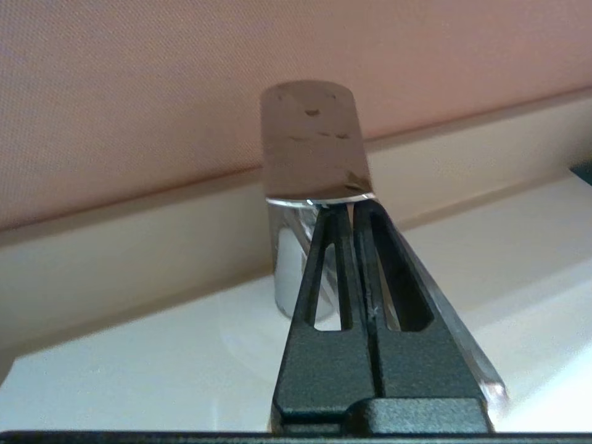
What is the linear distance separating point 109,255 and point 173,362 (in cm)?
8.5

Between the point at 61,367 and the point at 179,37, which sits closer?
the point at 179,37

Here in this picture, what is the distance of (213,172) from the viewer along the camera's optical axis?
25.9cm

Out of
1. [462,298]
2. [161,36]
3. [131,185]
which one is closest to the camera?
[161,36]

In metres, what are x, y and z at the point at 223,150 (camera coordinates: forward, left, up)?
(0.251, 0.045, 0.045)

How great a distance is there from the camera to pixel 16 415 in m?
0.256

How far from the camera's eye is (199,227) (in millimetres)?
272

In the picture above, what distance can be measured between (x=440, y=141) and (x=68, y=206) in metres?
0.259

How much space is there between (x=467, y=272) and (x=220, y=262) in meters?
0.195

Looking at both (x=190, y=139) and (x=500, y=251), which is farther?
(x=500, y=251)

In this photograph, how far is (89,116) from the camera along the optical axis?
8.24 inches

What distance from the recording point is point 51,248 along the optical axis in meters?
0.242

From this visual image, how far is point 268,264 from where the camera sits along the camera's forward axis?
12.61 inches

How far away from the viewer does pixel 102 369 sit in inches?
10.84

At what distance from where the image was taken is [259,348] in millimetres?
279

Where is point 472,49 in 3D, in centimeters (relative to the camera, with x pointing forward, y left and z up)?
(27.3, -12.3, 12.1)

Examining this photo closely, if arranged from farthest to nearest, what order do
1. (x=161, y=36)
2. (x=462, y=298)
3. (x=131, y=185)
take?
1. (x=462, y=298)
2. (x=131, y=185)
3. (x=161, y=36)

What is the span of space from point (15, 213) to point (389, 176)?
0.243m

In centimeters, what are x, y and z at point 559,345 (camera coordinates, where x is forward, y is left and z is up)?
(31.1, -21.5, -10.0)

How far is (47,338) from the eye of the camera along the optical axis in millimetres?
277

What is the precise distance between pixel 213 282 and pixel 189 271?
0.023 m

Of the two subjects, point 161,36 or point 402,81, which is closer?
point 161,36

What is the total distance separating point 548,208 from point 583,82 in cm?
11.5
